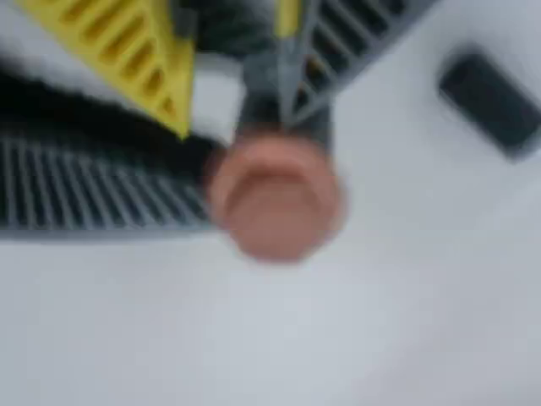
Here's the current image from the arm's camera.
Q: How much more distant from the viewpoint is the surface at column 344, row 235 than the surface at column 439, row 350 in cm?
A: 7.1 cm
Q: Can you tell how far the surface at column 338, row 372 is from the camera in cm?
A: 24.1 cm
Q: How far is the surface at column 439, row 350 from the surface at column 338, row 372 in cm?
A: 6.6 cm
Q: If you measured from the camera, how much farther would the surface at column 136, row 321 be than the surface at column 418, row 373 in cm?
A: 4.6 cm
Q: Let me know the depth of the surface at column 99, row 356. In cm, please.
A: 26.6 cm
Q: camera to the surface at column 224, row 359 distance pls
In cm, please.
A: 25.4 cm
